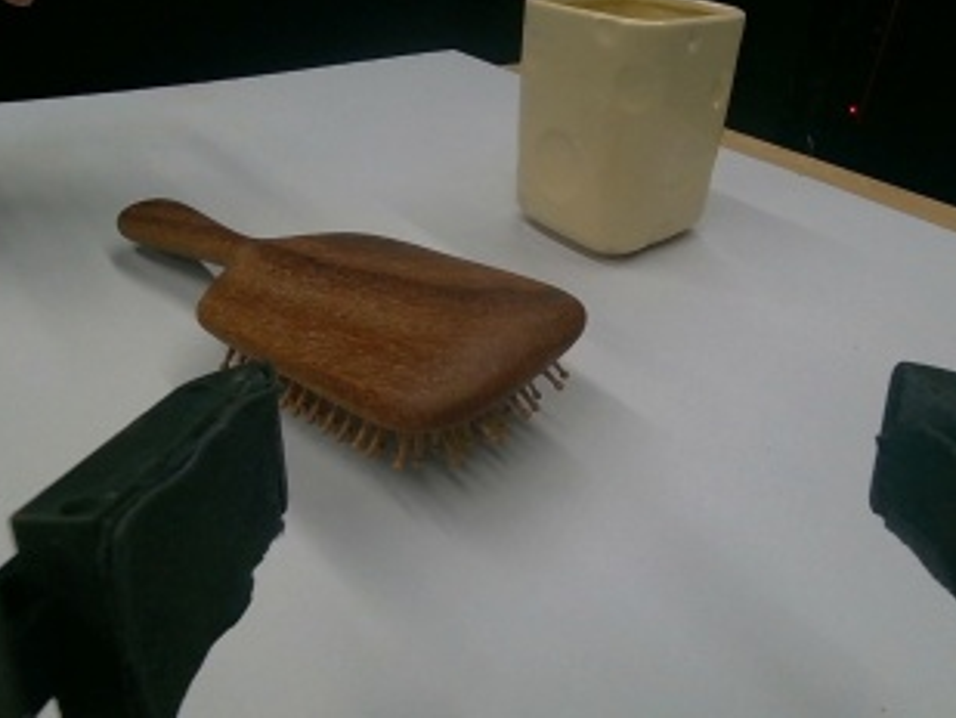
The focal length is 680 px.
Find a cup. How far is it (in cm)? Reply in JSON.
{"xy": [629, 47], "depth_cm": 27.4}
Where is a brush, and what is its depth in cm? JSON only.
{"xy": [409, 338], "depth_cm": 18.6}
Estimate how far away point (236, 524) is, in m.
0.075
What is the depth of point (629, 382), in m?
0.258
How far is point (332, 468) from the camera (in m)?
0.213
